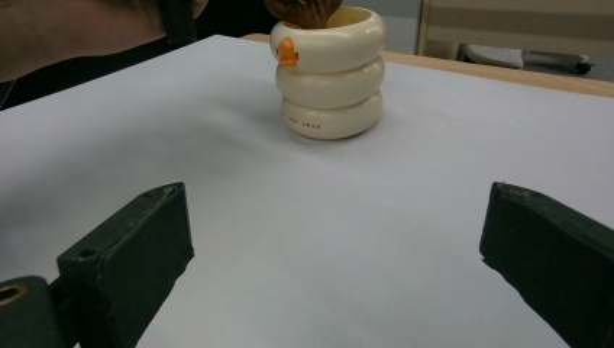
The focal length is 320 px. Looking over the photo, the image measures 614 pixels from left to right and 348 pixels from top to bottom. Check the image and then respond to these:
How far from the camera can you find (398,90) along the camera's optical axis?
373 mm

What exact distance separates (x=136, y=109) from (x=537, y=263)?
43.7 cm

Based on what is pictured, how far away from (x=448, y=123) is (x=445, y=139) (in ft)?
0.099

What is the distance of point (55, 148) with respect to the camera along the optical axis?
0.339 metres

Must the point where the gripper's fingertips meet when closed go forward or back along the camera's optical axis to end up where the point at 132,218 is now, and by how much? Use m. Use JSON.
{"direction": "back", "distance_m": 0.046}

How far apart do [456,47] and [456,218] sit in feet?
6.445

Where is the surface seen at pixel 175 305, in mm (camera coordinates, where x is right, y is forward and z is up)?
(-76, 182, -76)

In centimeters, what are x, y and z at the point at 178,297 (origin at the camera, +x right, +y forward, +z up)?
(-7.6, 18.5, -7.4)

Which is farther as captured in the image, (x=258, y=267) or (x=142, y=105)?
(x=142, y=105)

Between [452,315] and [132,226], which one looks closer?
[132,226]

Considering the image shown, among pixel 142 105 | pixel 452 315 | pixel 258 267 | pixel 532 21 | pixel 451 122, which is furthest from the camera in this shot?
pixel 532 21

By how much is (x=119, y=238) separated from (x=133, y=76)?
0.528 m

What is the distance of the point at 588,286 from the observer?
0.063 m

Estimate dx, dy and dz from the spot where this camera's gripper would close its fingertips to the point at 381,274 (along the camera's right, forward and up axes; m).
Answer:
(0.036, 0.073, -0.053)

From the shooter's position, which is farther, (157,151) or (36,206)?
(157,151)

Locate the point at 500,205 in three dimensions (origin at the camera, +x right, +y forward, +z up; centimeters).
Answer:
(5.1, 8.3, -0.8)

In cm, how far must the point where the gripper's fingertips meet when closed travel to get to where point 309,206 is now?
12.5

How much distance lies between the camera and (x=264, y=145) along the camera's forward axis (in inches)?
12.09

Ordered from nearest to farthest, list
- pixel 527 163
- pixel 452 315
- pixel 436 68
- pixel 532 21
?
pixel 452 315
pixel 527 163
pixel 436 68
pixel 532 21

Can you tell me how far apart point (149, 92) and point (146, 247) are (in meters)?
0.440

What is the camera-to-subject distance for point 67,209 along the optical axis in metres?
0.259

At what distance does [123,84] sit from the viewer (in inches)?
18.75

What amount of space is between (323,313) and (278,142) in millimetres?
177

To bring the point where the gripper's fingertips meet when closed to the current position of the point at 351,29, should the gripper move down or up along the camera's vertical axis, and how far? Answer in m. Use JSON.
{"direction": "up", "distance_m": 0.119}

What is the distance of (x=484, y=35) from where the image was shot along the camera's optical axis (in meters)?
1.258

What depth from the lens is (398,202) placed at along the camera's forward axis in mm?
230

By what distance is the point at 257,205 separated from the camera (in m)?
0.242
